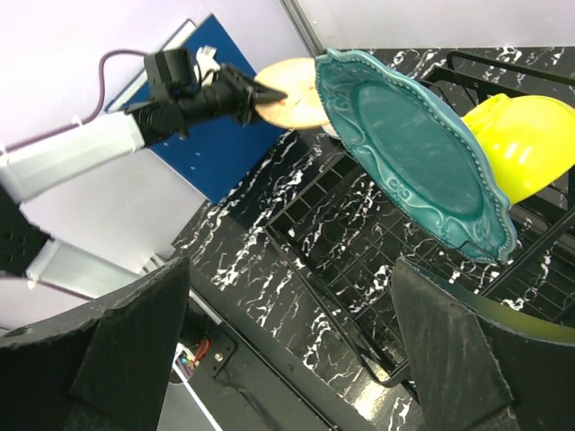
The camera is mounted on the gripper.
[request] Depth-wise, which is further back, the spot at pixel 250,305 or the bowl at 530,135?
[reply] the spot at pixel 250,305
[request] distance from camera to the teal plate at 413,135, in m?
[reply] 0.258m
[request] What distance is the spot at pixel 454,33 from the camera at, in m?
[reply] 0.723m
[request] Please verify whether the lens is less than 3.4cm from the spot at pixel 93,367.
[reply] no
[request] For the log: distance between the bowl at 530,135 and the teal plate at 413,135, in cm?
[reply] 8.0cm
